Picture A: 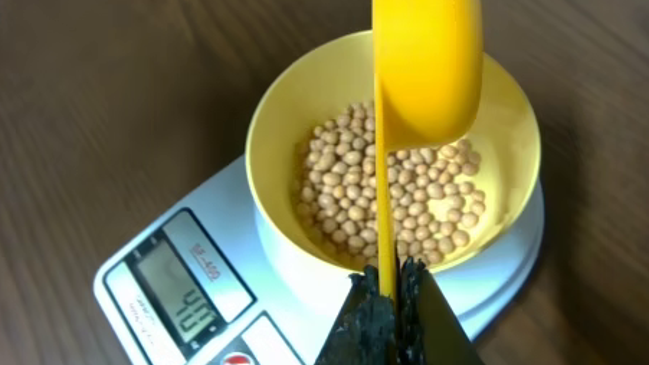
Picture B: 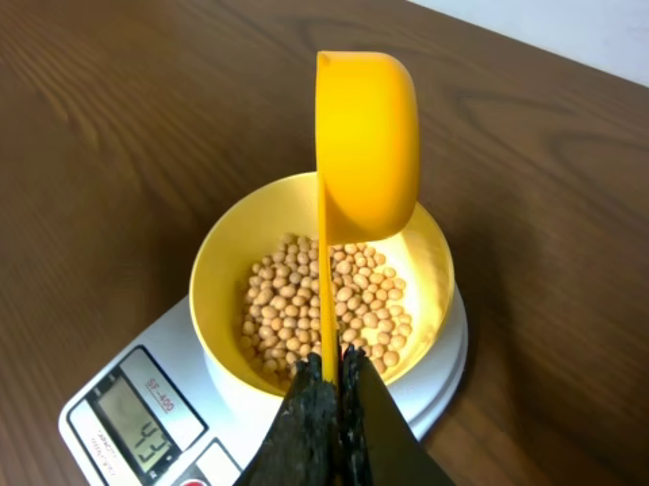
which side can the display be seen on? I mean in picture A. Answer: Left
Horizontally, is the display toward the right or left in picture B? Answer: Left
